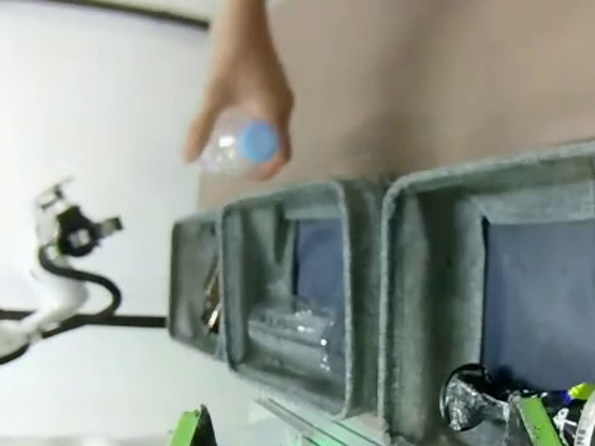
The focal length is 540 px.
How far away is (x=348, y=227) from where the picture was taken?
440 mm

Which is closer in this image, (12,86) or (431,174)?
(431,174)

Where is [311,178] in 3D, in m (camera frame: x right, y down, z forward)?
(0.018, -0.059, 0.710)

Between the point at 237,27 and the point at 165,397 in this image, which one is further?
the point at 165,397

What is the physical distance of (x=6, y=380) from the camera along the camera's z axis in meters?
1.277

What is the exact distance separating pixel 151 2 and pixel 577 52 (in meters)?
1.445

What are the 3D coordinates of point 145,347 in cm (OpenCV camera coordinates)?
(-42.9, 34.1, 144.6)

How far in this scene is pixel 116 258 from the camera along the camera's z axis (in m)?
1.423

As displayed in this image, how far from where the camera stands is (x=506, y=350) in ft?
1.280

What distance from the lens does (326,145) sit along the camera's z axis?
2.251 feet

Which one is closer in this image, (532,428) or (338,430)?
(532,428)

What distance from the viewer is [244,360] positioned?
67.2cm

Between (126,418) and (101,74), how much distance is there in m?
0.985

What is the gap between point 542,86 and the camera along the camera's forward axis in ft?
1.281

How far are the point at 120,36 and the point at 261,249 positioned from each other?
1098 mm

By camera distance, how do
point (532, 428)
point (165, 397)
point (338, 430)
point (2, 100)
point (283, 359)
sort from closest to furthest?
point (532, 428) < point (283, 359) < point (338, 430) < point (2, 100) < point (165, 397)

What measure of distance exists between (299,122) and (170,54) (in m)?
0.981

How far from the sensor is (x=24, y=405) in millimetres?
1303

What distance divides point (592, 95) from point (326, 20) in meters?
0.451

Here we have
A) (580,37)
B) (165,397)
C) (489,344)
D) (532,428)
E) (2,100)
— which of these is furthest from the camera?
(165,397)

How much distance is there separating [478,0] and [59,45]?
1.298 m

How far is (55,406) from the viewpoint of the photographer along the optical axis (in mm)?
1344

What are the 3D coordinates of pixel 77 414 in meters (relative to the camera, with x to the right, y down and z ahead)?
(-0.631, 0.524, 1.375)
